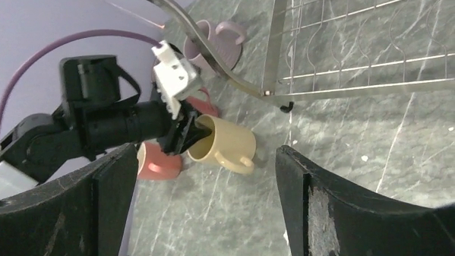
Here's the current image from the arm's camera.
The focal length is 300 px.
Question: are your jaws right of the pale yellow cup?
(a) No
(b) Yes
Answer: (a)

Question: In which horizontal direction in the image should the gripper be moved to line up with the handle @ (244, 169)?
(a) left
(b) right
Answer: (b)

